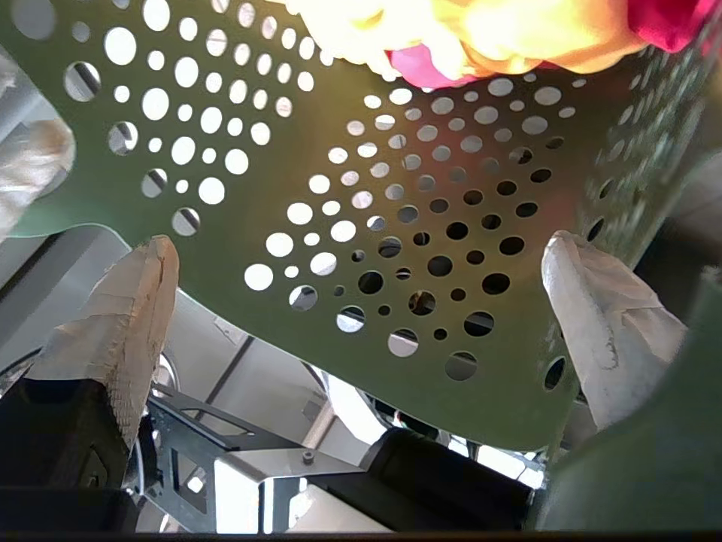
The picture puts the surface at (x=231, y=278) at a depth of 35.3 centimeters.
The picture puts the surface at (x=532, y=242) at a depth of 33.8 centimeters.
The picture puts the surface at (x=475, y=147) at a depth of 38.7 centimeters.
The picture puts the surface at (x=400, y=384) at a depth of 30.8 centimeters.
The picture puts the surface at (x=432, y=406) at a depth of 29.5 centimeters.
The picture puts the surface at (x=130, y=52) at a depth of 26.8 centimeters.
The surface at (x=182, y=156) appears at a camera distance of 33.0 centimeters.
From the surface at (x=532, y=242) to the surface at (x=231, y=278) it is 21.3 centimeters.
